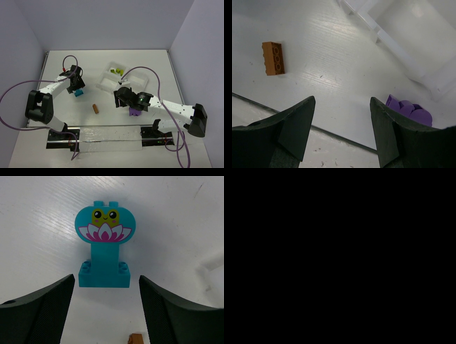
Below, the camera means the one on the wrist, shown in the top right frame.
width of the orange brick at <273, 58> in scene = 3.5 cm
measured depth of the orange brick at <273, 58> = 26.6 cm
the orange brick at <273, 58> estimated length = 6.2 cm
